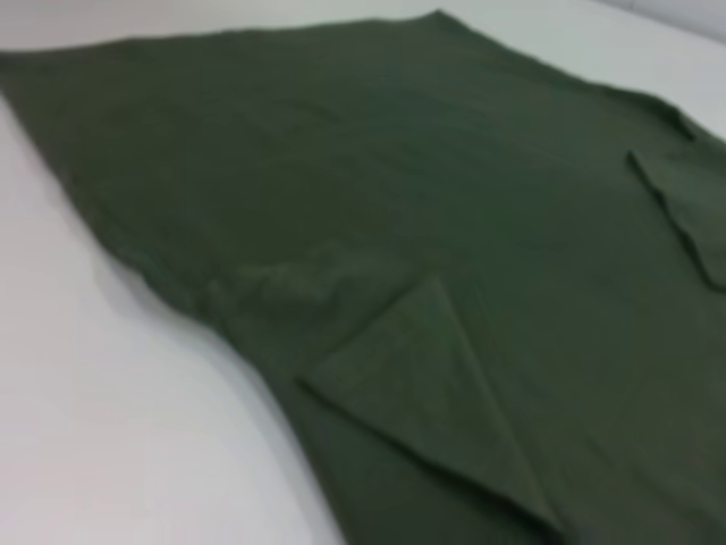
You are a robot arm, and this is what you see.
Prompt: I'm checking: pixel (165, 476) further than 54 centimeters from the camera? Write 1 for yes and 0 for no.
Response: 0

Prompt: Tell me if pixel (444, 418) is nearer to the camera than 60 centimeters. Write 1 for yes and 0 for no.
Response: 1

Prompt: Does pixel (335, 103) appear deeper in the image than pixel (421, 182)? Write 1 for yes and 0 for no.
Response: 1

